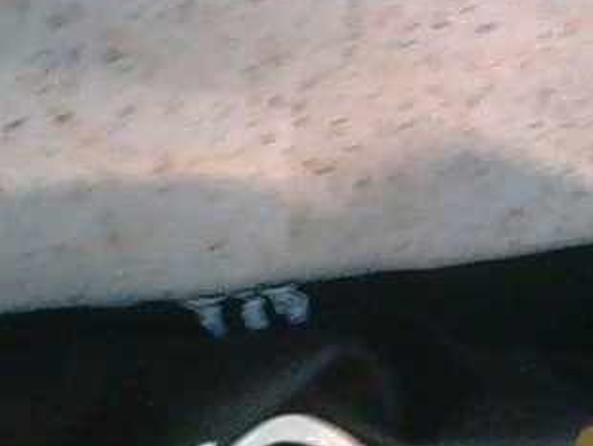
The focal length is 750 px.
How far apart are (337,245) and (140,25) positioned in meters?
0.061

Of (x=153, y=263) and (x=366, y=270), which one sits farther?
(x=366, y=270)

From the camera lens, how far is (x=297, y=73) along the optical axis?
0.148 m

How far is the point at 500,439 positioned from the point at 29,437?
93 mm

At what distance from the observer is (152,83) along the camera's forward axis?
0.424 feet

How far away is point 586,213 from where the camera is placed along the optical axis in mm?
212

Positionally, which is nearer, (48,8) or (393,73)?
(48,8)

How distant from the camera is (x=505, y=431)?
0.155 metres

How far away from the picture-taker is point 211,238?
0.139 meters

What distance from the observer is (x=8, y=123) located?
0.115 meters

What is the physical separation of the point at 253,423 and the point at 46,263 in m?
0.043

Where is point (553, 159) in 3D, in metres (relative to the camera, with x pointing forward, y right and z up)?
(0.201, 0.069, 0.017)

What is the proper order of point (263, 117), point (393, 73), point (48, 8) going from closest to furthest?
point (48, 8) < point (263, 117) < point (393, 73)

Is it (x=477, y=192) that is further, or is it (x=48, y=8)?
(x=477, y=192)

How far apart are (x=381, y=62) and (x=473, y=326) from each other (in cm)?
6.6

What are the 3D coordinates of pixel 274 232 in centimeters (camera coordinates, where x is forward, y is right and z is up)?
(14.7, -0.4, -0.2)

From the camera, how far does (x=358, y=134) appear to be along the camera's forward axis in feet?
0.521

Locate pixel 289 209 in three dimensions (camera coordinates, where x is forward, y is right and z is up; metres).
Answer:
(0.149, -0.001, 0.003)

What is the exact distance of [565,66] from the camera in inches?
7.96

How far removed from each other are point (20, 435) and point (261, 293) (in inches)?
2.09

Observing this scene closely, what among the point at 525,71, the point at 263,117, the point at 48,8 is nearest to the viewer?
the point at 48,8

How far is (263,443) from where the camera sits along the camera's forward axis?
12.7 cm
